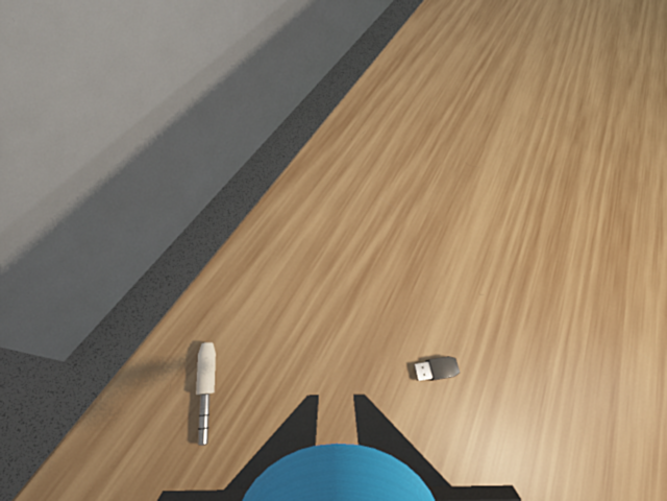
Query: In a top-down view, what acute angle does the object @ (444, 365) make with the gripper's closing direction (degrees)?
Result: 8
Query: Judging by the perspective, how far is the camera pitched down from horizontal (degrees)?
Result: 63
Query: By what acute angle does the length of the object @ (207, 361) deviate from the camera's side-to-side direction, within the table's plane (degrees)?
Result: 84
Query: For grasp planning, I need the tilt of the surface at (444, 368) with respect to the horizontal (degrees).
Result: 0
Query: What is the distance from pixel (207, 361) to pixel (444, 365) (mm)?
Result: 174
